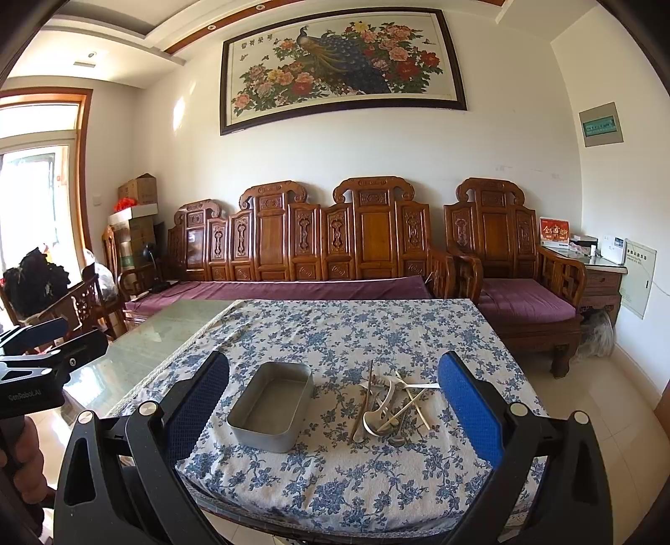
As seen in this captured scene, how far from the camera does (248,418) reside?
455 mm

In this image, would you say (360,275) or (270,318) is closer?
(270,318)

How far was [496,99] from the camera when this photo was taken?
3.948ft

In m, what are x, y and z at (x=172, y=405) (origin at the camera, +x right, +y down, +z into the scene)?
(-0.057, 0.043, 0.071)

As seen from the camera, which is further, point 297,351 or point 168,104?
point 168,104

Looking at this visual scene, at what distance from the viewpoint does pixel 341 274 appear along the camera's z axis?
1.668 meters

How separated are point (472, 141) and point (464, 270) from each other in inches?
37.86

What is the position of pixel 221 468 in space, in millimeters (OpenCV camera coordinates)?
(-193, 319, 329)

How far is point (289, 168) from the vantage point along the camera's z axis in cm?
166.9

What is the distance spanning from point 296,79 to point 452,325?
6.092ft

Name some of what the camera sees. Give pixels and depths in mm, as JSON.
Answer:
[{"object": "empty grey metal tin", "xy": [272, 405], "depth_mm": 497}, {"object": "armchair", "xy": [503, 260], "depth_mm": 1425}, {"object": "blue-flowered tablecloth", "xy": [335, 331], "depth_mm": 796}]

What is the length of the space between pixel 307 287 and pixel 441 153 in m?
1.237

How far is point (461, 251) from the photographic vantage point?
1.318m

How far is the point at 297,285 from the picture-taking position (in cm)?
158.8

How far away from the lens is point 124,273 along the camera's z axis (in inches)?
58.80

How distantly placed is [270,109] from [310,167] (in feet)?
1.882

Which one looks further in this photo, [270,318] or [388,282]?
[388,282]

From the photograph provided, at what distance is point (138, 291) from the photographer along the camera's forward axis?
161.1 cm
